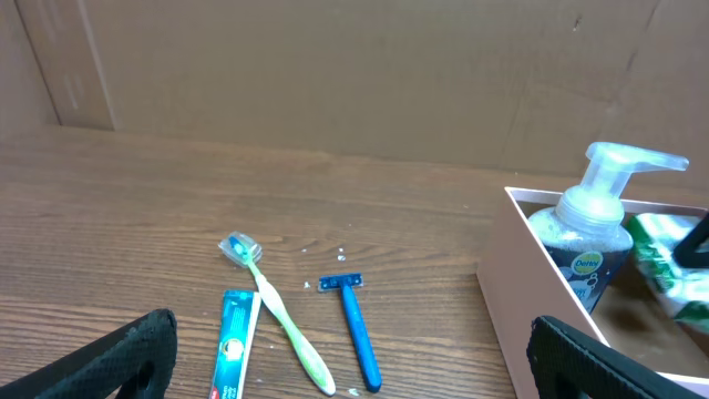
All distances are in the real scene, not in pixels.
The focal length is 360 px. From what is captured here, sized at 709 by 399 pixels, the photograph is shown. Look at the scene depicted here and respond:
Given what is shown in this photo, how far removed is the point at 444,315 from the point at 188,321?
217 millimetres

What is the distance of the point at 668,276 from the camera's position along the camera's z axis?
27.3cm

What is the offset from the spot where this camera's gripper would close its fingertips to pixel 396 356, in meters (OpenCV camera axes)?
(0.032, 0.087, 0.184)

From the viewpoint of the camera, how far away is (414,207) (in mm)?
481

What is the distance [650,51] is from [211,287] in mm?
660

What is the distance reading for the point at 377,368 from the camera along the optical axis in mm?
261

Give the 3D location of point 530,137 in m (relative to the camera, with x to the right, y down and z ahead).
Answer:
(0.287, -0.104, 0.591)

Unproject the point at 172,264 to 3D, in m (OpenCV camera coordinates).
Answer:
(-0.179, 0.062, 0.348)

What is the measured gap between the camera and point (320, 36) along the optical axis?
52.4 cm

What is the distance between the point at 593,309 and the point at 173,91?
0.64 metres

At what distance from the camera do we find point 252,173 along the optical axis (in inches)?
20.84

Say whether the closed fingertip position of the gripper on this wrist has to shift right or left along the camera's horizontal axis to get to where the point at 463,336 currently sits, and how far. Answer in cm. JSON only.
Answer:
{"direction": "right", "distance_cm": 9.1}

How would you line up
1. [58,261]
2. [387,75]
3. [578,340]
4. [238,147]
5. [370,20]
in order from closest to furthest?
[578,340] < [58,261] < [370,20] < [387,75] < [238,147]

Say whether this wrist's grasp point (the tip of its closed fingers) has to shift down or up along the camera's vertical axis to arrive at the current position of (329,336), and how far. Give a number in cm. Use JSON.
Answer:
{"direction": "down", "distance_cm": 7.6}

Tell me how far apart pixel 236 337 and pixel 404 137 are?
1.405 feet

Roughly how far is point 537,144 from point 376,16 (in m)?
0.33

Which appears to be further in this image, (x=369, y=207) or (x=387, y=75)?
(x=387, y=75)

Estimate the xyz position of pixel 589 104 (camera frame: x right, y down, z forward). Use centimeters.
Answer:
(36.6, -15.1, 55.9)

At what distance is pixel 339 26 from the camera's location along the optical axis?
0.52 m

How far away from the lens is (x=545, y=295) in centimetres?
23.4

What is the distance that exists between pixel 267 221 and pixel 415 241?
0.18m

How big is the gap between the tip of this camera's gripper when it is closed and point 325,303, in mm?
235

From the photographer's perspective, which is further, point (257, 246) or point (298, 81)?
point (298, 81)

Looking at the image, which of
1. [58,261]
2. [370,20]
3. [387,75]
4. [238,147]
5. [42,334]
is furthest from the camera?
[238,147]

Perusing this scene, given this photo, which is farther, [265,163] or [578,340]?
[265,163]

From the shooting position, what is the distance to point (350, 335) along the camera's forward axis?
293 mm

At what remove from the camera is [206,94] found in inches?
22.71
